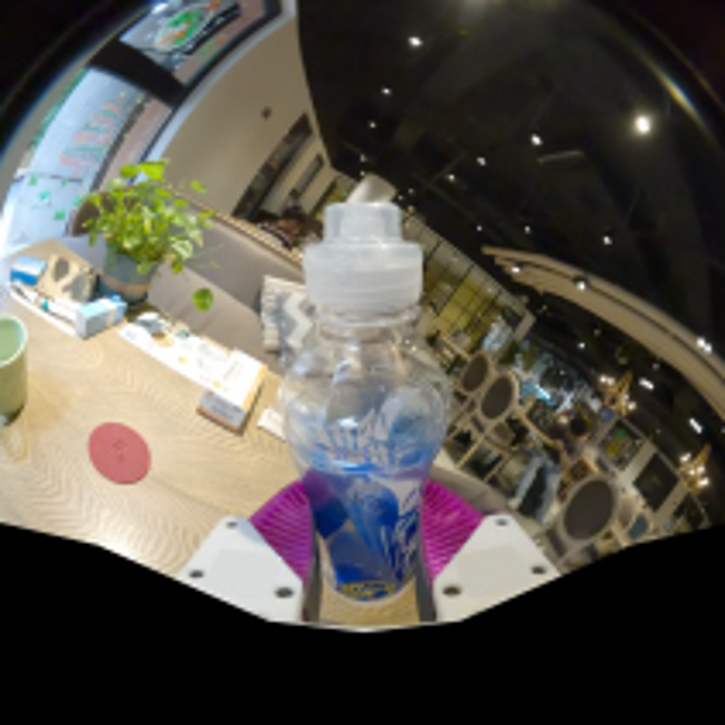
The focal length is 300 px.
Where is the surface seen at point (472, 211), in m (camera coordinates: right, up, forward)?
(1.875, 2.585, 4.423)

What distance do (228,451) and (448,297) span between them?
6047mm

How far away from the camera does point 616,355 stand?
390.9 centimetres

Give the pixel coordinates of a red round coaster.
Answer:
(118, 451)

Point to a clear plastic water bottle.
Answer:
[359, 407]

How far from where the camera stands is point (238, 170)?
2.360 meters

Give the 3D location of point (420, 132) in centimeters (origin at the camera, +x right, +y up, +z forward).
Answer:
(75.7, 302.1, 301.1)

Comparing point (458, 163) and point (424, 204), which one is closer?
point (458, 163)

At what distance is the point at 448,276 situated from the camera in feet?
19.106

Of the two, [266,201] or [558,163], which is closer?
[558,163]

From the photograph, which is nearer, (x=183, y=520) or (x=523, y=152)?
(x=183, y=520)

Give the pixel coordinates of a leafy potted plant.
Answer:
(142, 225)

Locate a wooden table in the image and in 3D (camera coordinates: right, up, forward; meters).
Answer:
[152, 493], at (-0.238, -0.149, 0.252)

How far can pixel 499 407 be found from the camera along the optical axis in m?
2.416

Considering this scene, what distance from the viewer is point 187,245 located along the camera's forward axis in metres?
0.443

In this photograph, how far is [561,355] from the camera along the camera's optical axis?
5.081 meters

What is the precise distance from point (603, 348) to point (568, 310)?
3.599 feet

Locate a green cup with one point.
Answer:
(5,345)

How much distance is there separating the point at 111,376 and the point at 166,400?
0.337 feet

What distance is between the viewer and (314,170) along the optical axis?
186.74 inches

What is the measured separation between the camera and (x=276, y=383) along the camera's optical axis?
0.632 meters

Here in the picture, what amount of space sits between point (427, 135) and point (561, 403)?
5130 mm
